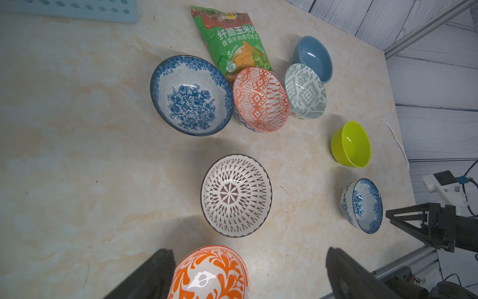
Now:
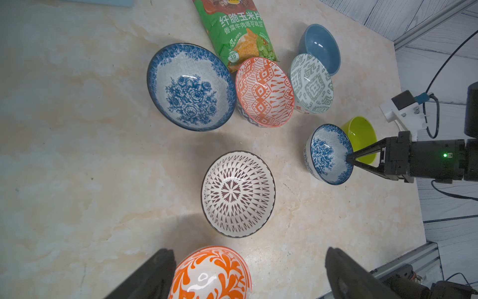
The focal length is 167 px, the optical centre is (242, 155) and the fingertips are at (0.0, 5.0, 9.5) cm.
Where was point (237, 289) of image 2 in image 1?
[236, 288]
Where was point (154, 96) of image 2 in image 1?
[157, 104]
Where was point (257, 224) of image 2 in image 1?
[254, 225]
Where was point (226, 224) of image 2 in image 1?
[225, 225]
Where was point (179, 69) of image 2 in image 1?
[180, 79]
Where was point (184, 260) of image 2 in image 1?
[183, 260]
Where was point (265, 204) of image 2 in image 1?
[262, 205]
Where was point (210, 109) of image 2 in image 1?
[209, 116]
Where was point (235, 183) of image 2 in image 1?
[233, 186]
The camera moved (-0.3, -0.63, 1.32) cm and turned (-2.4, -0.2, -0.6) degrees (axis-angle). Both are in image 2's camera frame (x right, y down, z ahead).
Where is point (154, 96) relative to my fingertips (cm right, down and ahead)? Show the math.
Same point in image 1: (157, 104)
Lens distortion: small
Without the rotation = (157, 104) rotated by (2.4, 0.2, 0.6) degrees = (157, 95)
Disparity in x = 157 - 154 = 3 px, too small to triangulate
Estimated depth ≈ 21.5 cm
Right of the camera ≈ -11.3 cm
Down from the camera ≈ -7.1 cm
Offset = (right, down, depth) - fingertips = (-11.3, -7.1, 21.5) - (0.0, 5.0, 9.5) = (-11.3, -12.1, 12.0) cm
Between the fingers? no
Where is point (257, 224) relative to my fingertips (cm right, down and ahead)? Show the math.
Same point in image 1: (254, 225)
Lens distortion: small
Without the rotation = (254, 225) rotated by (2.4, 0.2, 0.6) degrees = (254, 217)
Disparity in y = 217 - 224 = -7 px, too small to triangulate
Estimated depth ≈ 25.1 cm
Right of the camera ≈ 2.2 cm
Down from the camera ≈ 9.7 cm
Offset = (right, down, depth) - fingertips = (2.2, 9.7, 25.1) - (0.0, 5.0, 9.5) = (2.2, 4.7, 15.6) cm
Between the fingers? no
